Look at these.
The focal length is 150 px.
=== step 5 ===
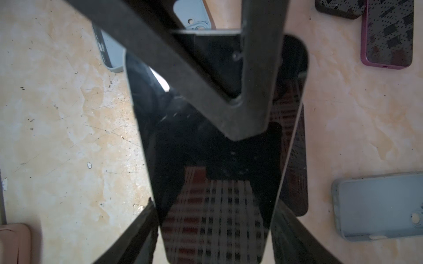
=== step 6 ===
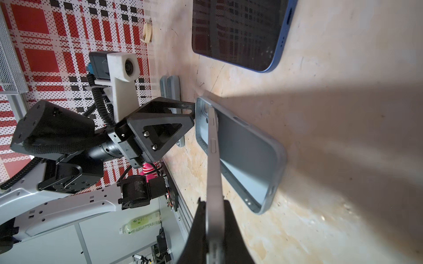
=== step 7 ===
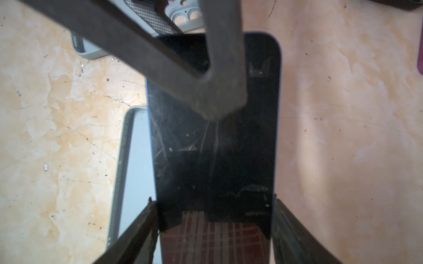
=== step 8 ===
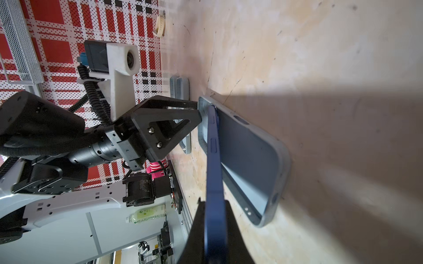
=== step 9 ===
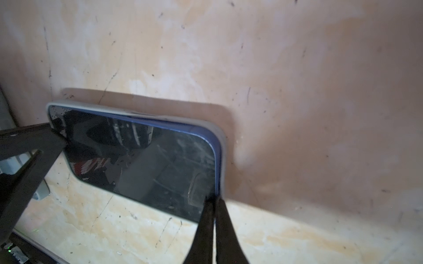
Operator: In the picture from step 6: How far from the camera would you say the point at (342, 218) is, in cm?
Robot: From where the picture was taken, the point at (342, 218) is about 8.7 cm away.
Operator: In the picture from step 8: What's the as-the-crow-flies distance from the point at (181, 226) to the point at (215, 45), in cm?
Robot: The direct distance between the point at (181, 226) and the point at (215, 45) works out to 49.5 cm.
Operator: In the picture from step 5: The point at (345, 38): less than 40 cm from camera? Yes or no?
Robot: yes
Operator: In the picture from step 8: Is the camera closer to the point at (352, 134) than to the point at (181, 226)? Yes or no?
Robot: yes
